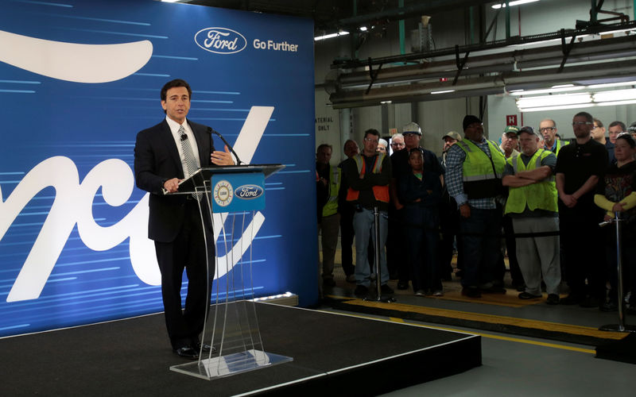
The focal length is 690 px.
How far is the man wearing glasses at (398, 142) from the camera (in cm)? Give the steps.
Edge pixels: (396, 133), (396, 151)
True size ≈ 21.1 cm
Size in pixels = 151 − 133 = 18 px
Depth = focal length × true size ÷ size in pixels = 690 × 21.1 ÷ 18 = 808.8 cm
